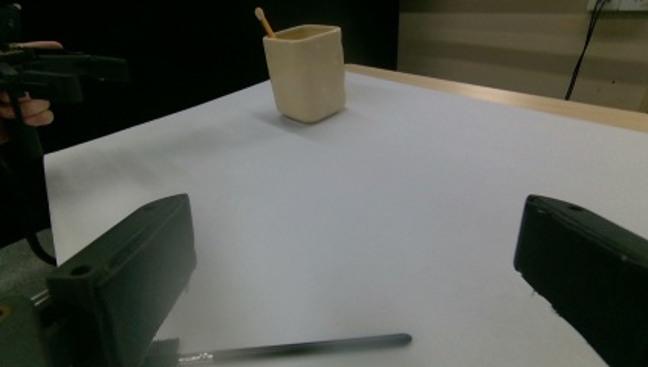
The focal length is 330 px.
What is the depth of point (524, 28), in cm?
126.0
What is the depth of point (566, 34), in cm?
118.4
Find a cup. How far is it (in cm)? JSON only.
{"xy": [304, 52], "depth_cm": 39.5}
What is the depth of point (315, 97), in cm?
43.0
